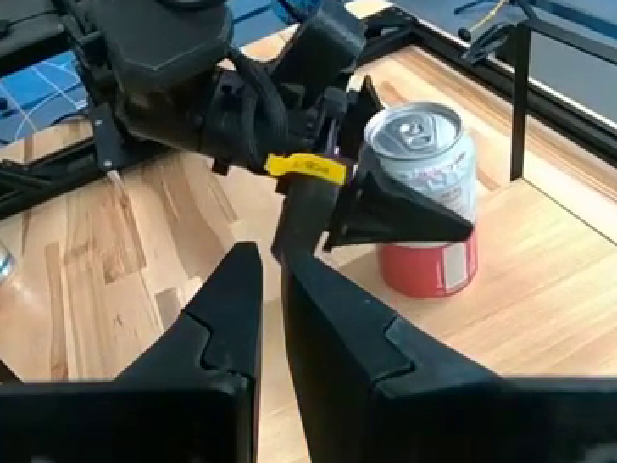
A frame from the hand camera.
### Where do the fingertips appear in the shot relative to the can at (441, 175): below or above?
Below.

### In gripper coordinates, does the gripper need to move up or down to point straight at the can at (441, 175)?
Down.

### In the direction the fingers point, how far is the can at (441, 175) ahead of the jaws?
18.4 centimeters.

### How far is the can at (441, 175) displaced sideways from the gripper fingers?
10.3 centimeters right.

